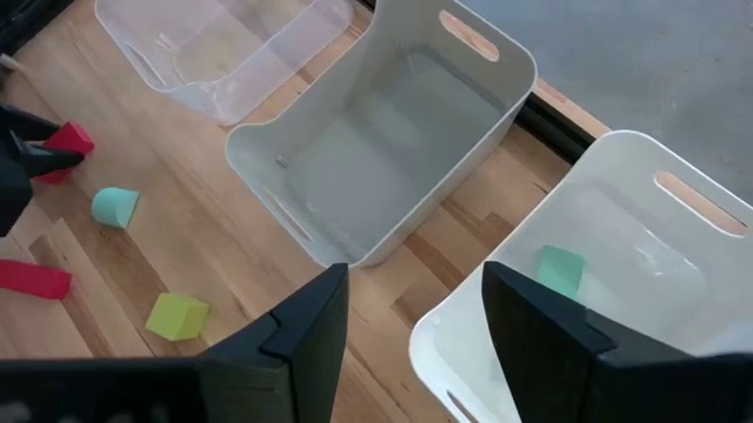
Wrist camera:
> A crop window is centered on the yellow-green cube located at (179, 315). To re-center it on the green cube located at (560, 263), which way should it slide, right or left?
Right.
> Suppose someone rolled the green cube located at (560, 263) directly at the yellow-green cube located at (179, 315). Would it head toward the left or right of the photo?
Left.
